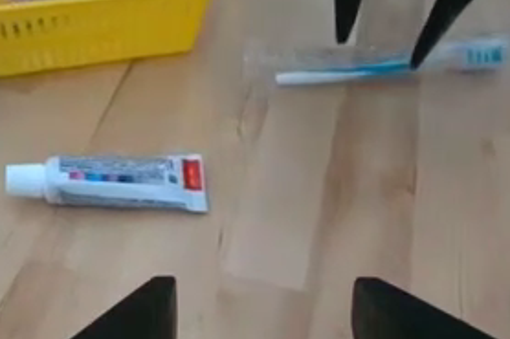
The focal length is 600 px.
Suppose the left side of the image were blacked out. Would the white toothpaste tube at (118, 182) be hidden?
yes

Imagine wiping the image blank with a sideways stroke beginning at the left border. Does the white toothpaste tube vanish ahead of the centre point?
yes

